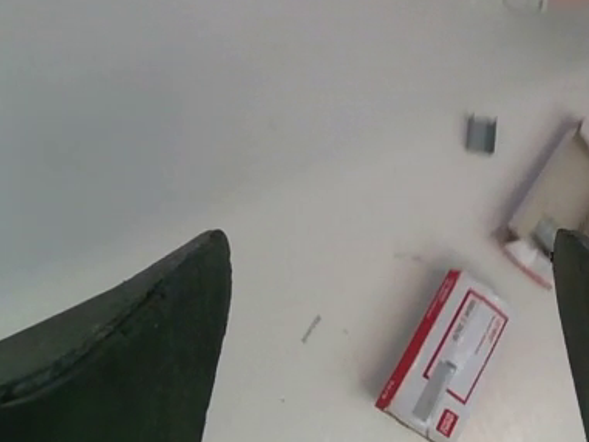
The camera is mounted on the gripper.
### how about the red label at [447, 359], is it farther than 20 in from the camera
no

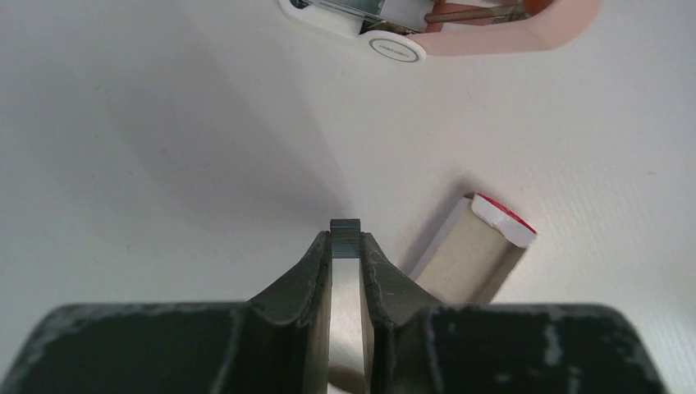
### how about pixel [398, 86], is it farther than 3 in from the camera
yes

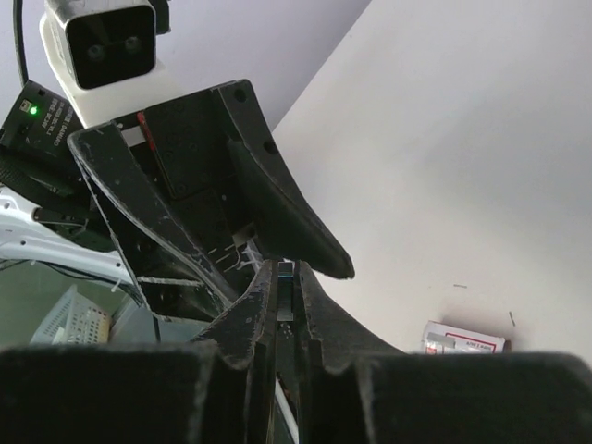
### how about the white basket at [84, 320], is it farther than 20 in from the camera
yes

